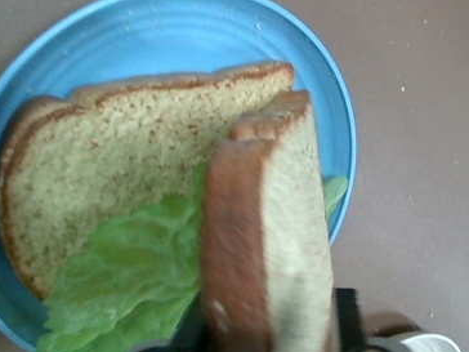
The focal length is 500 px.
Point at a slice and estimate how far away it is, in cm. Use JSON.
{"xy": [93, 155], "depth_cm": 21.5}
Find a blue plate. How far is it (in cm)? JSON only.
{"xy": [162, 26], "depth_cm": 23.3}
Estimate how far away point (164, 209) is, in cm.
20.9
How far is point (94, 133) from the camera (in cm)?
21.4
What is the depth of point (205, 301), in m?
0.131
